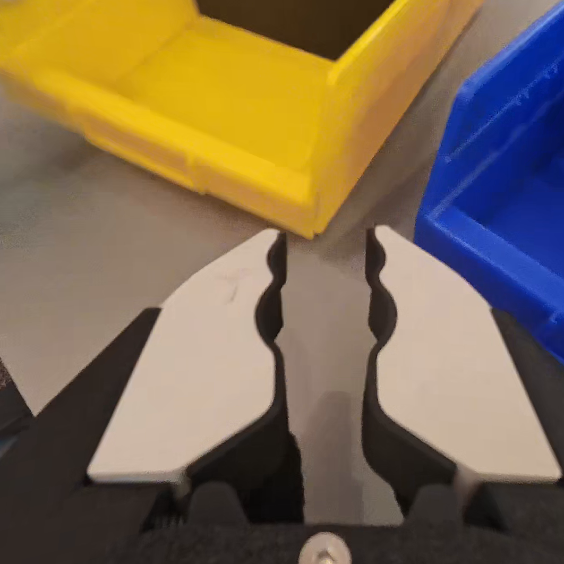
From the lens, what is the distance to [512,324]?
0.085 meters

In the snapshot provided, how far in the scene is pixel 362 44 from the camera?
0.145 meters

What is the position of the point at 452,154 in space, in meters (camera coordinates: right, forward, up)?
(0.064, 0.150, 0.047)

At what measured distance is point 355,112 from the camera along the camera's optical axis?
0.170 meters

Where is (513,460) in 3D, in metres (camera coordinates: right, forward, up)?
(0.035, 0.062, -0.027)

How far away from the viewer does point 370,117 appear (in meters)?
0.193

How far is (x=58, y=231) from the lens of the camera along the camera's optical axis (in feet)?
0.824

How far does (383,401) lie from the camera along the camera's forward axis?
7.2cm

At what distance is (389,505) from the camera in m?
0.168

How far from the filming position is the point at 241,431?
0.229ft

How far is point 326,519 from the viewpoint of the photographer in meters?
0.169
